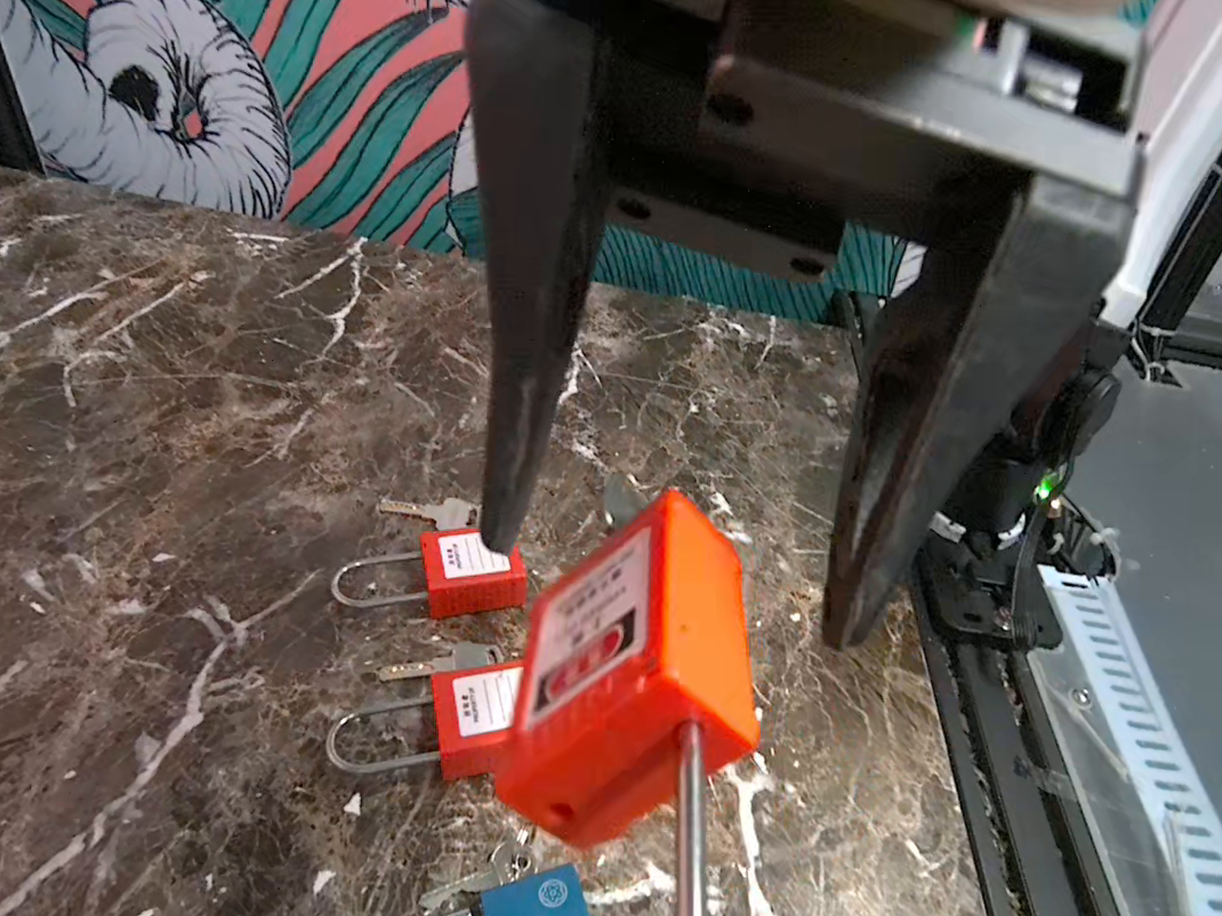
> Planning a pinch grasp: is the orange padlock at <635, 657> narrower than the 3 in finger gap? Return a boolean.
true
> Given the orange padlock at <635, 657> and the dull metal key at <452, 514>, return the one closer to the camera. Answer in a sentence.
Looking at the orange padlock at <635, 657> and the dull metal key at <452, 514>, the camera sits closer to the orange padlock.
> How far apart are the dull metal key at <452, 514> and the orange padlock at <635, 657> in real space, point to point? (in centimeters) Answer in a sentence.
From the dull metal key at <452, 514> to the orange padlock at <635, 657> it is 33.3 cm.
